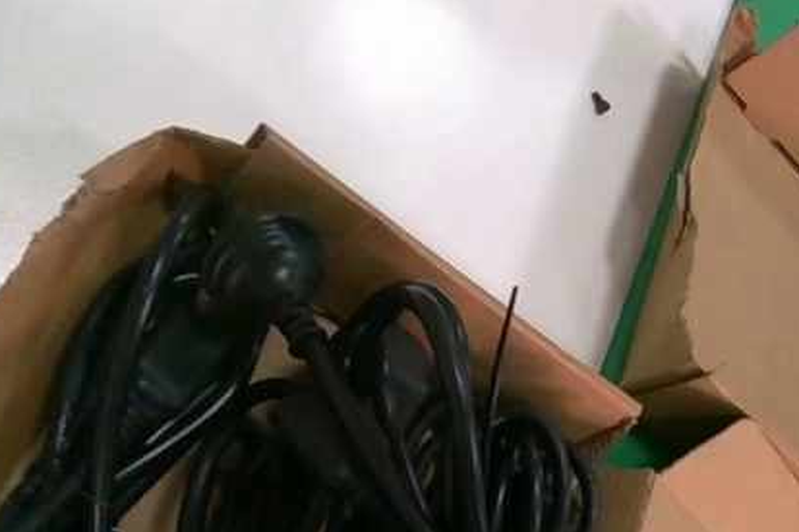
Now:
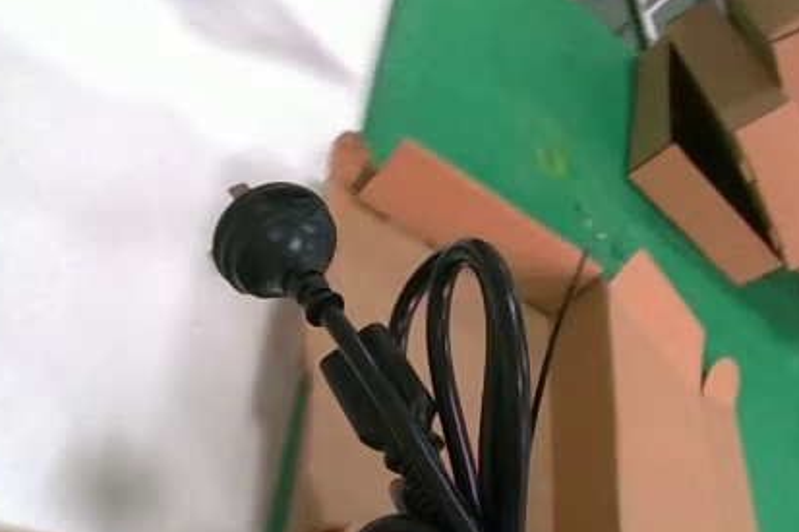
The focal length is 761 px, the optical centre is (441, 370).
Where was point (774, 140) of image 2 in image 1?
out of view
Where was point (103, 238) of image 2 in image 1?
[509, 56]
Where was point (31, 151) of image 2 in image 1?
out of view
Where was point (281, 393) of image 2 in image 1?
[631, 246]
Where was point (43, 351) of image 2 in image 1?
[454, 145]
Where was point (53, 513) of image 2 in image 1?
hidden
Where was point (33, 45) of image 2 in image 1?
out of view
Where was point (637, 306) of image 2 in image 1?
out of view
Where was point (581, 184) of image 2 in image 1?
out of view
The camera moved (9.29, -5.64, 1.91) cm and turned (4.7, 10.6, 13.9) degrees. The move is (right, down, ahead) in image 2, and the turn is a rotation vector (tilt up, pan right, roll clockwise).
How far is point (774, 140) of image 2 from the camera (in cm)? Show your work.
In image 1: out of view, so can't triangulate
Estimated depth ≈ 63.4 cm
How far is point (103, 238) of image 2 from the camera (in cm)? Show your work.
In image 1: (509, 56)
Lens distortion: small
With the camera's turn undone = (509, 56) rotated by (-4.7, -10.6, -13.9) degrees = (301, 134)
Parallax in x = 301 - 103 = 198 px
Pixels from centre = 301 - 441 = -140 px
Depth = (focal length * move right - pixels from centre * move ahead) / parallax = (761 * 9.29 - (-140) * 1.91) / 198 = (7069.69 - (-267.4)) / 198 = 7337.09 / 198 = 37.1 cm
